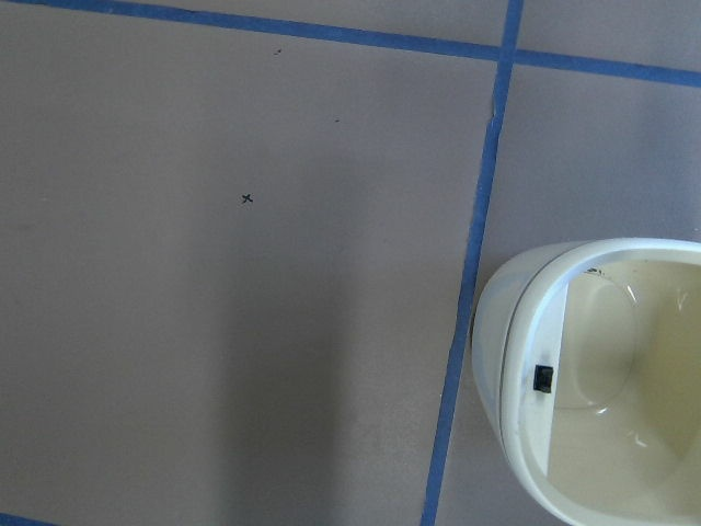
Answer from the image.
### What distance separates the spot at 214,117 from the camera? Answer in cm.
Roughly 36.8 cm

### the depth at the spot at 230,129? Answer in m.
Roughly 0.368 m

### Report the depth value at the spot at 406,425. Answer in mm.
Roughly 365 mm

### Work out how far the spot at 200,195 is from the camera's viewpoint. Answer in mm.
Roughly 371 mm

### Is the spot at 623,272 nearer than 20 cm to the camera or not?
Nope

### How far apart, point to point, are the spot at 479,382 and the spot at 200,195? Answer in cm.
Roughly 23.3 cm

